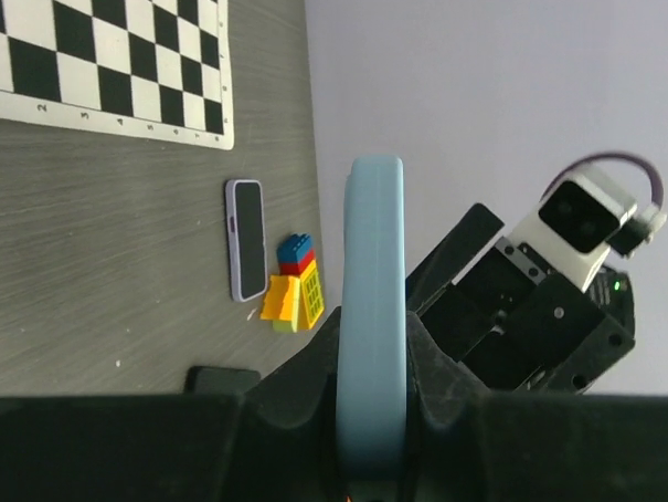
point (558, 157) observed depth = 0.78 meters
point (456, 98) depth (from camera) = 0.80 meters
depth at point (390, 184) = 0.11 meters
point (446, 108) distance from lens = 0.81 meters
